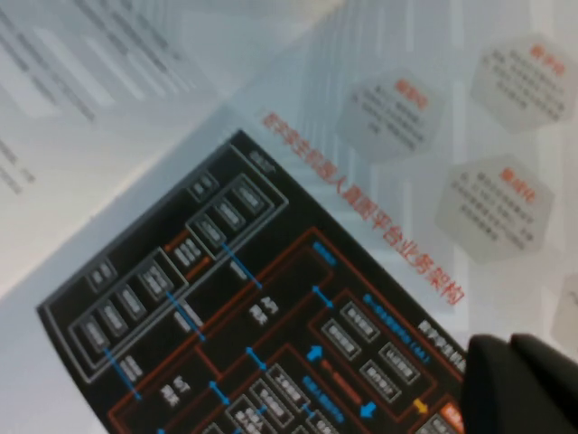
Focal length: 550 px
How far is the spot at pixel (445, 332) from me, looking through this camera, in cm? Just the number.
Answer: 16.3
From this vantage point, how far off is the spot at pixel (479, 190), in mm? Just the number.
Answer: 175
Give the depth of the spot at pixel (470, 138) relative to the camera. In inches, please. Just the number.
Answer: 7.0
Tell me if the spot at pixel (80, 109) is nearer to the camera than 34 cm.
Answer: yes
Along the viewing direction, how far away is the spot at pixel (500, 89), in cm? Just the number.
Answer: 18.1
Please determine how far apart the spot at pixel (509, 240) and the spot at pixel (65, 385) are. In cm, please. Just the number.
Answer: 14.7
